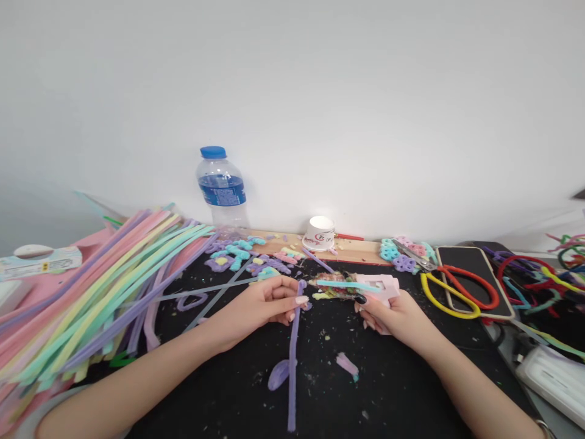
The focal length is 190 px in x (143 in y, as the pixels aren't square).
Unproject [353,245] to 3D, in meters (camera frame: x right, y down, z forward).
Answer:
(0.135, 0.077, 0.409)

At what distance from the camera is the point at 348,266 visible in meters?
0.354

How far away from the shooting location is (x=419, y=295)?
30.1 cm

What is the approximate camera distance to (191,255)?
0.371 metres

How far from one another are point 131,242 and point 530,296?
660 mm

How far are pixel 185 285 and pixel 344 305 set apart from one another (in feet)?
0.829

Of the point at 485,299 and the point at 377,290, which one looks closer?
the point at 377,290

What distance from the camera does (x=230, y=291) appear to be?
0.314 metres

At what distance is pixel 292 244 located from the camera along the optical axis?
0.412 metres

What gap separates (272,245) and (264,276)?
0.104 meters

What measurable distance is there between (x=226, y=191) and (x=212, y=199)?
1.26 inches

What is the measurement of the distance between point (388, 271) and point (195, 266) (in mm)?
349

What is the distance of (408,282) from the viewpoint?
1.072 ft

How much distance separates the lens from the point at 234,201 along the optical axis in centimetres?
32.9

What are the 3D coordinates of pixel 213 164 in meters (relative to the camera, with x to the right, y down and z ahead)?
(-0.112, -0.107, 0.300)

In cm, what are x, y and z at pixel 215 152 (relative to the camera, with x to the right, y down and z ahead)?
(-10.4, -12.3, 28.4)

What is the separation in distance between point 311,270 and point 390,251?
0.571 ft

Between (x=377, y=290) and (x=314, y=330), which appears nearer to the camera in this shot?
(x=377, y=290)

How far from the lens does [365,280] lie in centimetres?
22.6

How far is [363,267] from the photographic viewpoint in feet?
1.159
